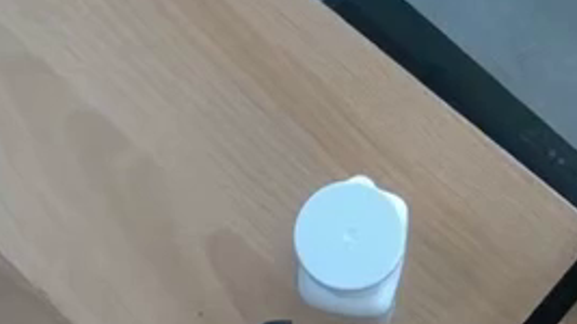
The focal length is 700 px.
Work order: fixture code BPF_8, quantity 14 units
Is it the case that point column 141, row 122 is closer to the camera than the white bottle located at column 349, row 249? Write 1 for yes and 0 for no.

0

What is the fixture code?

BPF_8

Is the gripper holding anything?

No, the gripper doesn't appear to be holding anything.

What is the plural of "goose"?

The plural of "goose" is "geese".

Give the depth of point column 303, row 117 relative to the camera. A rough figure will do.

Approximately 14 inches

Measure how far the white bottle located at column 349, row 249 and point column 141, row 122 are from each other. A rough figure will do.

Approximately 6 inches

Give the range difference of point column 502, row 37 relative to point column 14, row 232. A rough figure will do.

Approximately 42 inches

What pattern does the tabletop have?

It has a light brown wood-grain pattern.

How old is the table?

The photo can't show how old the table is.

